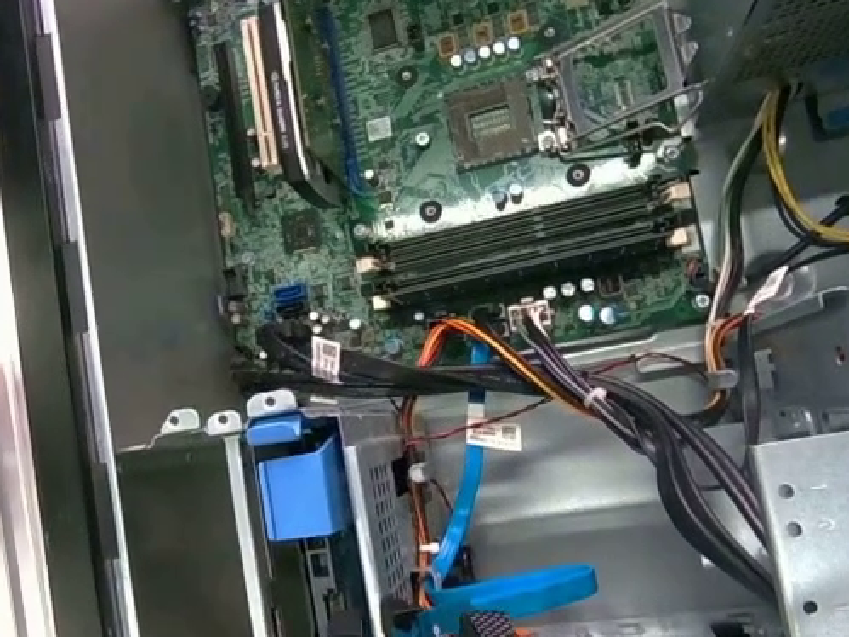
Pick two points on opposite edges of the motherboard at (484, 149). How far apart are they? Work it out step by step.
Actual span ≈ 24.8 cm
Edge pixels: (213, 169), (681, 136)
Span in pixels = sqrt((681 - 213)^2 + (169 - 136)^2) = 469 px
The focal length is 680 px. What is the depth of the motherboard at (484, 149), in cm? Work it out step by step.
Distance from the camera = focal length * actual span / span in pixels = 680 * 24.8 / 469 = 36.0 cm
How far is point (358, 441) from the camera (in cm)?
23.9
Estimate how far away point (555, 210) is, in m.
0.33
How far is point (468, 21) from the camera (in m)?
0.35
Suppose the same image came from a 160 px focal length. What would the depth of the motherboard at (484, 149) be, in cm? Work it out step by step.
Distance from the camera = focal length * actual span / span in pixels = 160 * 24.8 / 469 = 8.5 cm
